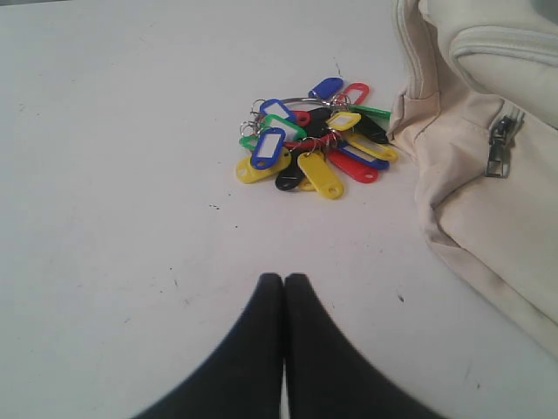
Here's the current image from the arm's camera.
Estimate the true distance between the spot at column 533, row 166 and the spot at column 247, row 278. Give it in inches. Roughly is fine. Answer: It's about 8 in.
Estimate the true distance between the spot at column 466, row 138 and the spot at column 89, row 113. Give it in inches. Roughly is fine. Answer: It's about 14 in.
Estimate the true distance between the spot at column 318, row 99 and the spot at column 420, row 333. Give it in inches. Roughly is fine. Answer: It's about 10 in.
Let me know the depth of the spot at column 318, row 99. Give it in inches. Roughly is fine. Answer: The camera is 16 in from the spot at column 318, row 99.
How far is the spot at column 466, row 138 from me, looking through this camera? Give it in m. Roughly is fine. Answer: It's about 0.31 m away.
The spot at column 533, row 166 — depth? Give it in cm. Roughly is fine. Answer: It's 28 cm away.
